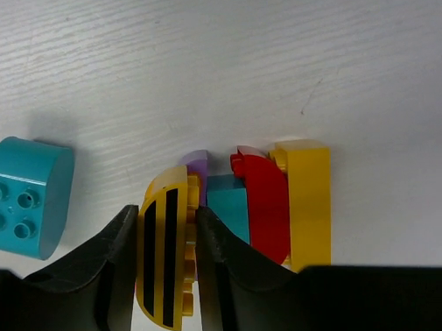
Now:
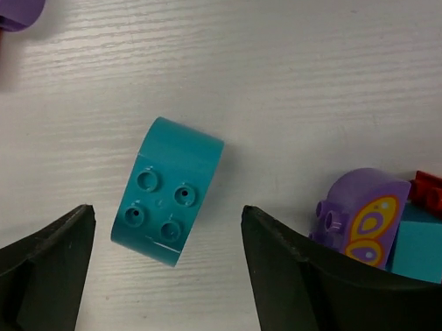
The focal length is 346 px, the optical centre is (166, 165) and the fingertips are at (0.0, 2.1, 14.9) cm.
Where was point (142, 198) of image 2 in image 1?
out of view
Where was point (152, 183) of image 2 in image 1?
out of view
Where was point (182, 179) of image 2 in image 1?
[23, 186]
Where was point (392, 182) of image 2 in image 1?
[193, 161]
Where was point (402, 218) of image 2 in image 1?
[208, 189]
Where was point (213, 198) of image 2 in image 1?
[79, 196]
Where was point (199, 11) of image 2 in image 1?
[33, 41]
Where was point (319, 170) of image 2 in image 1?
[160, 157]
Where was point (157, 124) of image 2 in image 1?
[3, 144]
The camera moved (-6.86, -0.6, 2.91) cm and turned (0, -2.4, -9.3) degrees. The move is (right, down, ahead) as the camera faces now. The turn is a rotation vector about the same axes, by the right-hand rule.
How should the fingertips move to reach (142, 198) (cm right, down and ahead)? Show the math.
Same point in image 1: out of view, so can't triangulate
Estimated depth ≈ 14.3 cm
Right of the camera = (x - centre x) × depth / focal length = (142 - 166) × 14.3 / 346 = -1.0 cm
Down from the camera = (y - centre y) × depth / focal length = (198 - 165) × 14.3 / 346 = 1.4 cm
Offset = (right, down, depth) - fingertips = (-1.0, 1.4, 14.3) - (0.0, 2.1, 14.9) = (-1.0, -0.7, -0.6) cm
Between the fingers? yes
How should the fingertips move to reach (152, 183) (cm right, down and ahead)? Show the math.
Same point in image 1: out of view, so can't triangulate
Estimated depth ≈ 14.1 cm
Right of the camera = (x - centre x) × depth / focal length = (152 - 166) × 14.1 / 346 = -0.6 cm
Down from the camera = (y - centre y) × depth / focal length = (183 - 165) × 14.1 / 346 = 0.7 cm
Offset = (right, down, depth) - fingertips = (-0.6, 0.7, 14.1) - (0.0, 2.1, 14.9) = (-0.6, -1.4, -0.8) cm
Between the fingers? maybe
